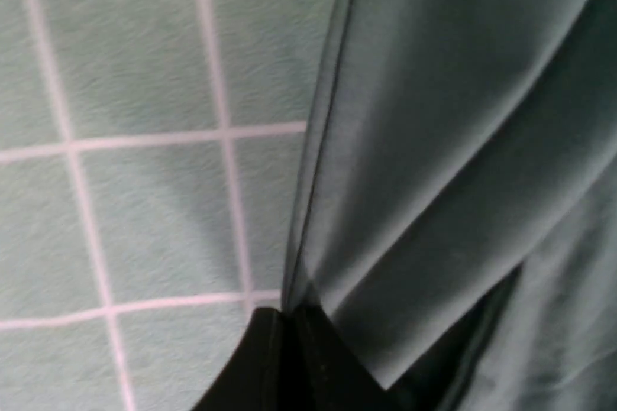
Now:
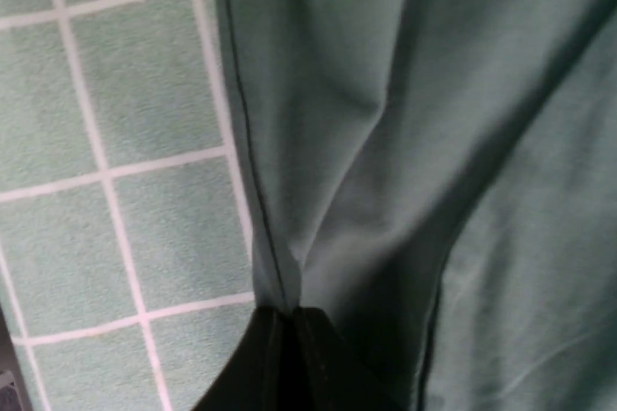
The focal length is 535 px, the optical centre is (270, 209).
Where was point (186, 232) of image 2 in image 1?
[165, 221]
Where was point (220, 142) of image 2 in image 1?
[215, 125]
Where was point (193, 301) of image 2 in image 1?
[169, 296]
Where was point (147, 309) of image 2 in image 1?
[113, 302]
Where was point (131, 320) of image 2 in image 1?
[95, 312]
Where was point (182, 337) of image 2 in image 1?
[152, 333]
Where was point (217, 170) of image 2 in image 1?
[209, 155]
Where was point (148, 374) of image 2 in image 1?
[111, 371]
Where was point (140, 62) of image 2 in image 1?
[122, 13]
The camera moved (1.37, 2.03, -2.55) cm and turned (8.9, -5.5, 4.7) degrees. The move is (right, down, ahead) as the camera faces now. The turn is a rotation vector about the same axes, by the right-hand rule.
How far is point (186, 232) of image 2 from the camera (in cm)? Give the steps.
Match in image 1: (165, 221)
Lens distortion: small
Without the rotation = (165, 221) rotated by (-8.9, 5.5, -4.7) degrees = (221, 311)
Shift in y = 311 - 232 = 79 px
Pixels from centre = 311 - 209 = 102 px
Depth = (focal length × move down - pixels from centre × move ahead) / shift = (535 × 2.03 - 102 × (-2.55)) / 79 = (1086.05 - (-260.1)) / 79 = 1346.15 / 79 = 17.0 cm
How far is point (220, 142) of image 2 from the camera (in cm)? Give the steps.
Match in image 1: (215, 125)
Lens distortion: small
Without the rotation = (215, 125) rotated by (-8.9, 5.5, -4.7) degrees = (264, 212)
Shift in y = 212 - 142 = 70 px
Pixels from centre = 212 - 209 = 3 px
Depth = (focal length × move down - pixels from centre × move ahead) / shift = (535 × 2.03 - 3 × (-2.55)) / 70 = (1086.05 - (-7.65)) / 70 = 1093.7 / 70 = 15.6 cm
